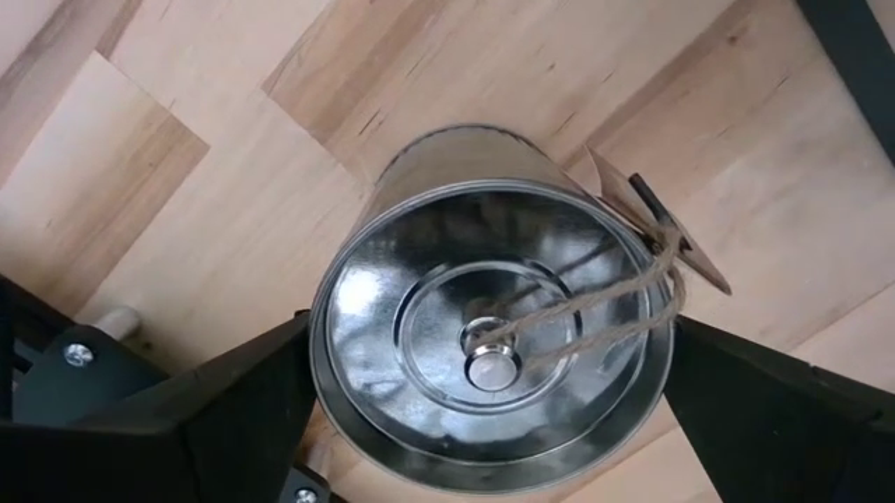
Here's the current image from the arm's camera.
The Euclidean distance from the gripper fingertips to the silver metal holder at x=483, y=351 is 1.4 centimetres.
